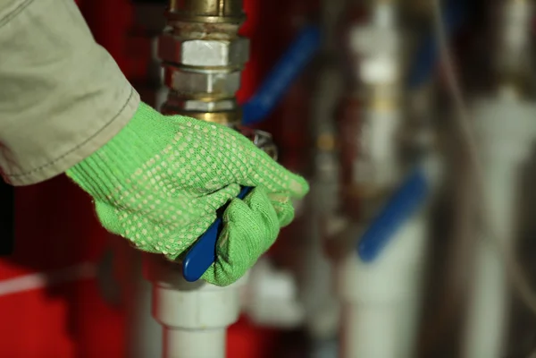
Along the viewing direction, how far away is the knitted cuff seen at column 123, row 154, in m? Close to 0.773m.
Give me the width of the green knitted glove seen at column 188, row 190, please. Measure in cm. roughly 9.0cm
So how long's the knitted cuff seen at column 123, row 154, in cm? Around 7.1cm long.
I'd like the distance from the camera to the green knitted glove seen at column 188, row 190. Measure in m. Its depth is about 0.815m.
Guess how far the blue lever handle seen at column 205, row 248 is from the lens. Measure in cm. It's roughly 79.7cm from the lens.
